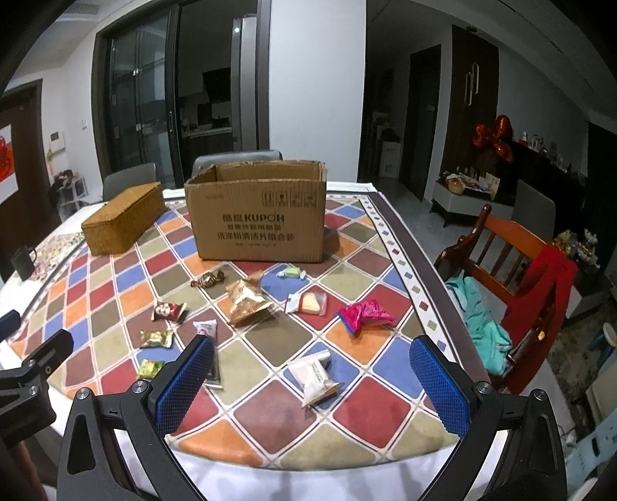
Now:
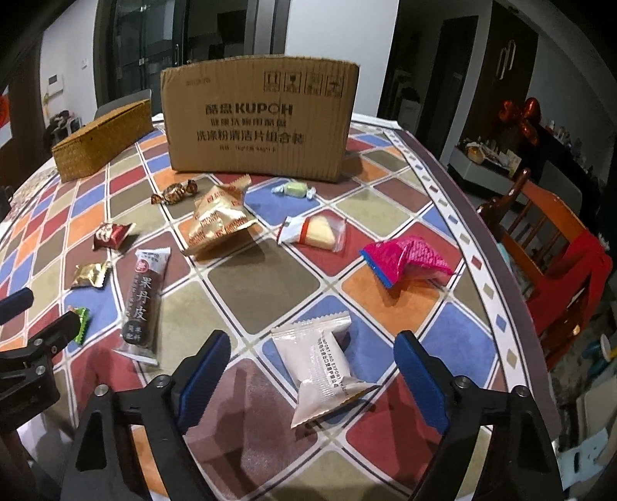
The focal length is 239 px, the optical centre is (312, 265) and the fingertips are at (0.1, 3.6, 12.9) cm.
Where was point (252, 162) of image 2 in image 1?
[260, 254]
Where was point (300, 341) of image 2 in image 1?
[302, 367]
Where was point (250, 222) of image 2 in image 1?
[268, 304]
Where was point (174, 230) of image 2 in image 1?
[215, 307]
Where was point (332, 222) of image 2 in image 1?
[318, 296]
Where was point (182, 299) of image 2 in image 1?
[232, 351]
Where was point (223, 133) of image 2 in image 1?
[237, 234]
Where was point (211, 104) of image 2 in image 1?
[226, 214]
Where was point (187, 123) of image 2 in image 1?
[209, 226]
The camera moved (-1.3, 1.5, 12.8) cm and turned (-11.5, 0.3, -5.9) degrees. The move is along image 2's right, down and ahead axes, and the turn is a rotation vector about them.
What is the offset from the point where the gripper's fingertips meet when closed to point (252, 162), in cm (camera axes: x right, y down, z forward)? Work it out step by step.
Same point in image 1: (260, 254)
Lens distortion: too large to triangulate
Estimated depth ≈ 26.0 cm
Right of the camera ≈ -7.2 cm
Down from the camera ≈ -12.3 cm
From the fingertips = (right, down, depth) − fingertips = (-7.2, -12.3, 26.0) − (0.1, 3.6, 12.9) = (-7.3, -15.9, 13.1) cm
Between the fingers? no
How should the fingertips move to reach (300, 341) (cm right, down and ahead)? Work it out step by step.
Same point in image 1: (302, 367)
Lens distortion: too large to triangulate
Estimated depth ≈ 12.7 cm
Right of the camera ≈ -0.7 cm
Down from the camera ≈ 4.2 cm
From the fingertips = (right, down, depth) − fingertips = (-0.7, 4.2, 12.7) − (0.1, 3.6, 12.9) = (-0.8, 0.6, -0.2) cm
Between the fingers? yes
